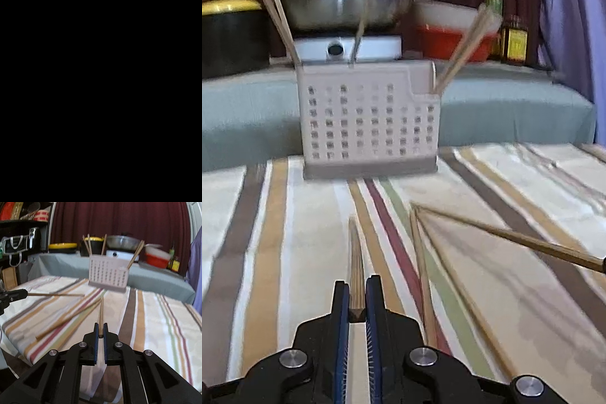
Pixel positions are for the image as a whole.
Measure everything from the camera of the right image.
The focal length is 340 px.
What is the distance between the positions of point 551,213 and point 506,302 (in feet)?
0.583

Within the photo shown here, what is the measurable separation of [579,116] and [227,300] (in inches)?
30.68

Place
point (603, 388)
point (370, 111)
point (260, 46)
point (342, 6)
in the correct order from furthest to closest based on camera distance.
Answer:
point (260, 46)
point (342, 6)
point (370, 111)
point (603, 388)

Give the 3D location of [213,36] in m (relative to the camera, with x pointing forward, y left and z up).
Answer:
(0.544, 0.367, 0.336)

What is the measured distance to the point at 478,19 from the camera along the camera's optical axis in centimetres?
36.2

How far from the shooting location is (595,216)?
381 mm

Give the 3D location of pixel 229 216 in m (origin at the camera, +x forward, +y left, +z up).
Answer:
(0.344, 0.193, -0.016)

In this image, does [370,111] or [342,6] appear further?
[342,6]

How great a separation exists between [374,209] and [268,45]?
53.9 cm

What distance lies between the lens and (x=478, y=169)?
19.51 inches

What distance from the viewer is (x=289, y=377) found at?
0.065 m

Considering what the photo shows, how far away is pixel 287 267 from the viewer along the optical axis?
10.76 inches

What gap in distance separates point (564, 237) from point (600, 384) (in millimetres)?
185

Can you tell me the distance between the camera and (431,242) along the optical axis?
32.1cm

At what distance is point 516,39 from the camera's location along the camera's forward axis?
0.746 meters

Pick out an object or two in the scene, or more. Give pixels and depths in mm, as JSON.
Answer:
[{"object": "white perforated caddy", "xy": [370, 122], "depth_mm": 418}]

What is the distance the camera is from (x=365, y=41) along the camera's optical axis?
1.955 feet

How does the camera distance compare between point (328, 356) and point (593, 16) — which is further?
point (593, 16)
